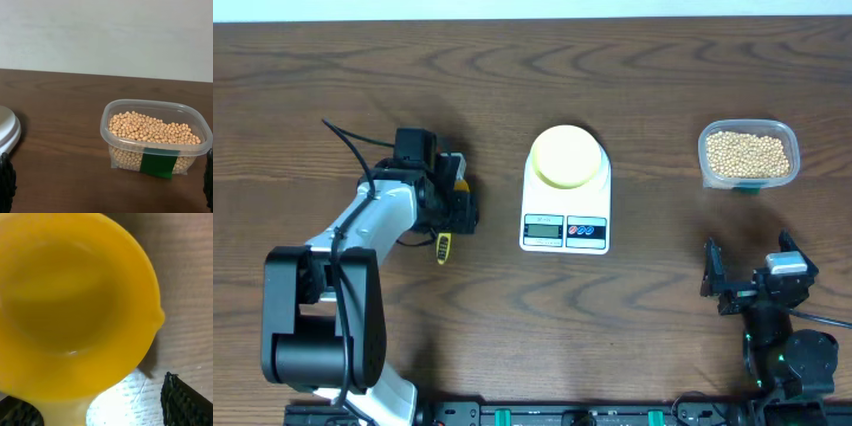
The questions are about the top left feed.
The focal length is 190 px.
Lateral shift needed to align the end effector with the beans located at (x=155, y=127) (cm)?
Estimate: 7.6cm right.
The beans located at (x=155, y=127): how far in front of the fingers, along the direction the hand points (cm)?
Approx. 18.9cm.
